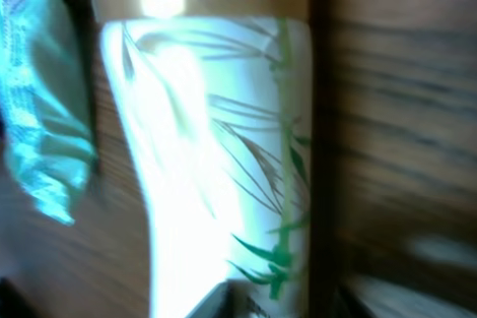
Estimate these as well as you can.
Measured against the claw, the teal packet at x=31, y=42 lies left.
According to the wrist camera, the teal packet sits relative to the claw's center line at 6.8 cm up.
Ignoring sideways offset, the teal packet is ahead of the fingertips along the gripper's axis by 7.1 cm.
